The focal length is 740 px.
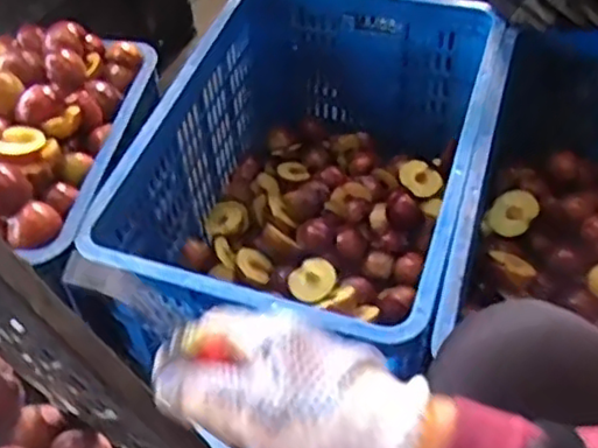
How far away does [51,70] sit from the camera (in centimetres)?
84.7

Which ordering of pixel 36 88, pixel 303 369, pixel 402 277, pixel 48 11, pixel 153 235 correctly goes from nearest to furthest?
1. pixel 303 369
2. pixel 36 88
3. pixel 153 235
4. pixel 402 277
5. pixel 48 11

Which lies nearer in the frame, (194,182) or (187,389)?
(187,389)

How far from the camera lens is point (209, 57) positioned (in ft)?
3.214

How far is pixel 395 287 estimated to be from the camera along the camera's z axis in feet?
3.271

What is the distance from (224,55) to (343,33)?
0.193 metres

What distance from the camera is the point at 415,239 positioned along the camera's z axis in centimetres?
101.4

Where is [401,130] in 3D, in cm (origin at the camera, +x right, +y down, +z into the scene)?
(16.3, -15.0, 119.0)

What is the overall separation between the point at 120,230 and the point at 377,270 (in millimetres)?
362

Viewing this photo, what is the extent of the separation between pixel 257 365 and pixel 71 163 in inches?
20.17

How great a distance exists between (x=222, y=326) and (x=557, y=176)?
730 mm

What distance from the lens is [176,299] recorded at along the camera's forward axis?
0.768m

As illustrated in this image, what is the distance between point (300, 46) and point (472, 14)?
0.914ft

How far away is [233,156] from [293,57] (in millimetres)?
188

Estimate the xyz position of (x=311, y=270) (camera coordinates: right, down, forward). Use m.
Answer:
(0.016, 0.061, 0.977)

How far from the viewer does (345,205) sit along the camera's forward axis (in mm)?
1076

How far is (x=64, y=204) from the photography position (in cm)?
78.7

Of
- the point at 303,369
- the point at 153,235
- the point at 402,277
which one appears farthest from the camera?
the point at 402,277

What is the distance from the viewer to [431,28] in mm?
1030

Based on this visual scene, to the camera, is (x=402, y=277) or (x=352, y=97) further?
(x=352, y=97)

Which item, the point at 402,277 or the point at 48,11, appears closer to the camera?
the point at 402,277

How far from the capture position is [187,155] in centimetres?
97.2

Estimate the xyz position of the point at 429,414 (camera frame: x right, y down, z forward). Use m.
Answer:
(0.063, 0.092, 0.358)
